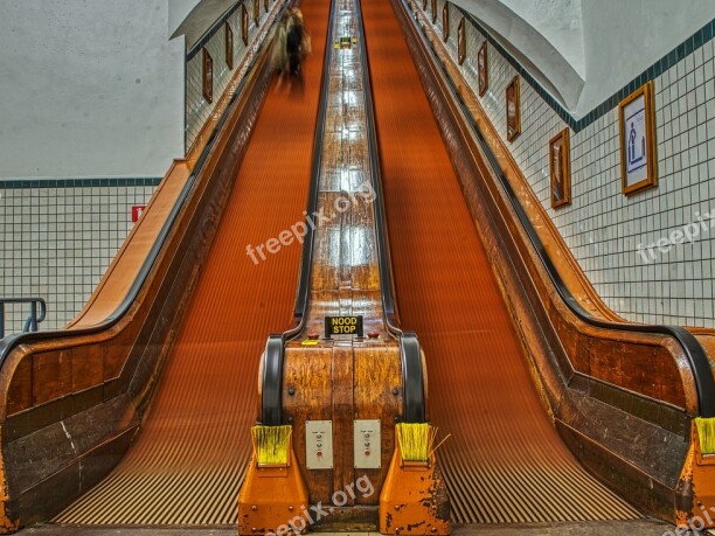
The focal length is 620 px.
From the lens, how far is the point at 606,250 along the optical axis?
156 inches

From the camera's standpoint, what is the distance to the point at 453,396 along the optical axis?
12.6ft

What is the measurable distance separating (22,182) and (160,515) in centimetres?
416

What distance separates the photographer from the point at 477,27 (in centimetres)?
668

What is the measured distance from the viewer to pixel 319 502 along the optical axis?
267cm

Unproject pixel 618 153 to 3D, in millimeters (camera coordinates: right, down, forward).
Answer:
(1599, -703, 3844)

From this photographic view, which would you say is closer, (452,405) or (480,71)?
(452,405)

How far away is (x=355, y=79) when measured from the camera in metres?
7.92

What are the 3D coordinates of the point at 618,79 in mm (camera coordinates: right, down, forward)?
(1608, -1160, 3860)

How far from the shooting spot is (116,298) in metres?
4.02

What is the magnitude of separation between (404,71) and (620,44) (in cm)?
577

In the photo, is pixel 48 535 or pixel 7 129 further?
pixel 7 129

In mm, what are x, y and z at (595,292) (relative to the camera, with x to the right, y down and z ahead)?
(1516, 156, 4004)

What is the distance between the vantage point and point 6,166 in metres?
5.67

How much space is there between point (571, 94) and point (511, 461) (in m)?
2.64

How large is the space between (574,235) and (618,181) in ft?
2.31

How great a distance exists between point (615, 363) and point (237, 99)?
5.32 m

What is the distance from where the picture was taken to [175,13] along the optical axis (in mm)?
5240

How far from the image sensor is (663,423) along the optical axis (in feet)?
8.91

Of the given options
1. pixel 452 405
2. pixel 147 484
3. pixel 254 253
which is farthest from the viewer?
pixel 254 253

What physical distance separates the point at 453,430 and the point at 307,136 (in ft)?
14.6

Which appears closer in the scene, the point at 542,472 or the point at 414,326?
the point at 542,472

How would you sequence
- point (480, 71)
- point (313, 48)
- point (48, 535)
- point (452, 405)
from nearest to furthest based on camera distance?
point (48, 535) < point (452, 405) < point (480, 71) < point (313, 48)
